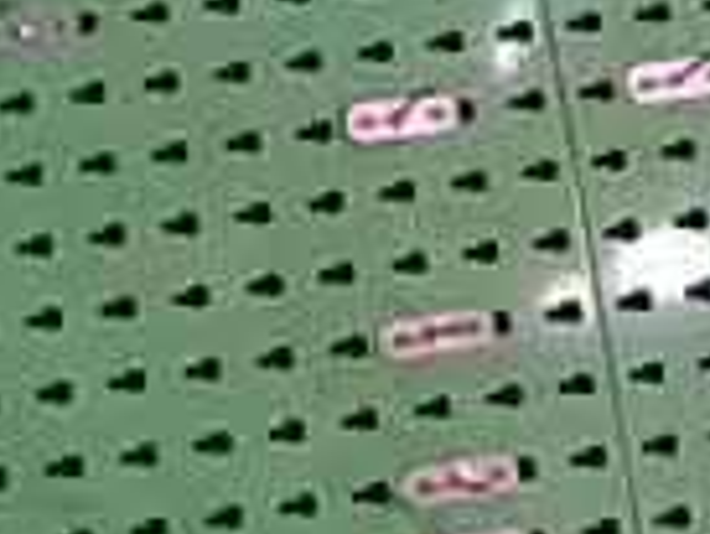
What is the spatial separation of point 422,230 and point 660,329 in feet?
0.585

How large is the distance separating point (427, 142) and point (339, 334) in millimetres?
146

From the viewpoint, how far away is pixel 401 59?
2.564 feet

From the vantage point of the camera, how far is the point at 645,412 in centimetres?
76.4

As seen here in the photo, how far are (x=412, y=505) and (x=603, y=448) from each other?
137 mm

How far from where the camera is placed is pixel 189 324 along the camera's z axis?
757 mm

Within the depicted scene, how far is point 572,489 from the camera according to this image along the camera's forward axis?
75.6 centimetres

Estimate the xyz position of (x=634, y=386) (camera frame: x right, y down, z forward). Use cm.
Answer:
(19.3, 8.2, 76.5)

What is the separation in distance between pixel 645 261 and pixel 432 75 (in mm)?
196

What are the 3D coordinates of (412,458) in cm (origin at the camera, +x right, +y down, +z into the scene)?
(3.9, 12.9, 75.4)

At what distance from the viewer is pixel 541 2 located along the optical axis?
0.789 meters

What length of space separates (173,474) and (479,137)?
31.0cm

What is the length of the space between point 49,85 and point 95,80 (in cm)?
3.2

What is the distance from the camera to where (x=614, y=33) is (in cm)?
78.9

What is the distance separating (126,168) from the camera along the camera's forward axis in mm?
766

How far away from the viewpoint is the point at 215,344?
756mm

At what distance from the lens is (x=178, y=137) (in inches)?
30.32

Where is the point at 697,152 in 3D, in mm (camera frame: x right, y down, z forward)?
(241, -80, 783)
